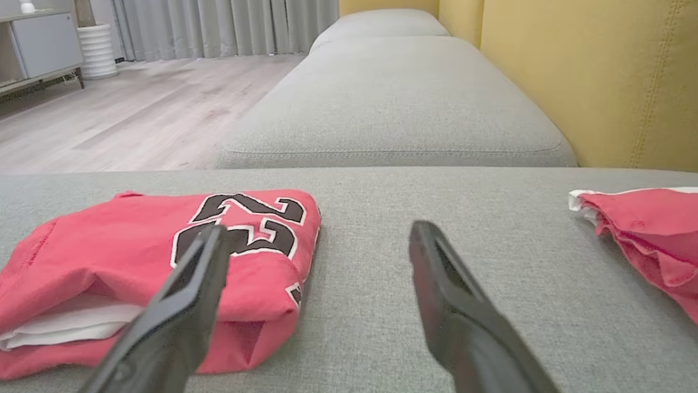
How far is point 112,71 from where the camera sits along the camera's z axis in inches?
124.26

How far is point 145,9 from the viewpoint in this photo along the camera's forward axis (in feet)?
11.860

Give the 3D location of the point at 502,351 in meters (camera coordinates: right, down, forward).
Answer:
(0.024, 0.024, 0.072)

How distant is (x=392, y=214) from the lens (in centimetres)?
36.6

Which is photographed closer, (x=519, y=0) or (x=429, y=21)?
(x=519, y=0)

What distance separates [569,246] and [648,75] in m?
0.361

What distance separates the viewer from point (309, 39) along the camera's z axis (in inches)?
142.99

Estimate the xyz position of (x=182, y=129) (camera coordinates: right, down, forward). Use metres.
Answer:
(-0.734, -0.297, 1.910)

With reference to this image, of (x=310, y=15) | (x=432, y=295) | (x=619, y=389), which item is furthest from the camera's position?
(x=310, y=15)

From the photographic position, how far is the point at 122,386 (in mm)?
63

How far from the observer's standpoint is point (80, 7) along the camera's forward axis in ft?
9.781

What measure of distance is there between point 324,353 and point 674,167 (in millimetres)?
553

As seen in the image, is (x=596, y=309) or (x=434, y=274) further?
(x=596, y=309)

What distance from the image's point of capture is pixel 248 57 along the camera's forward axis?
11.650ft

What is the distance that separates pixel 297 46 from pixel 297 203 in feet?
11.811

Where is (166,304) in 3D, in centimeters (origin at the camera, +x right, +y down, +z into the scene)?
(-3.4, 2.0, 8.0)

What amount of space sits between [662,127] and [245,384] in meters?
0.582

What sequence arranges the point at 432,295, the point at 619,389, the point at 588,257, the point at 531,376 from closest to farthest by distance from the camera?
the point at 531,376
the point at 432,295
the point at 619,389
the point at 588,257

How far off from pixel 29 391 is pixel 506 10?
1288mm

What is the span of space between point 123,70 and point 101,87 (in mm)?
641

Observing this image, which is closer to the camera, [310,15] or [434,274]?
[434,274]

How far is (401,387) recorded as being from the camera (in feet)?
0.717

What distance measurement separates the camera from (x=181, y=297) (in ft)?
0.267
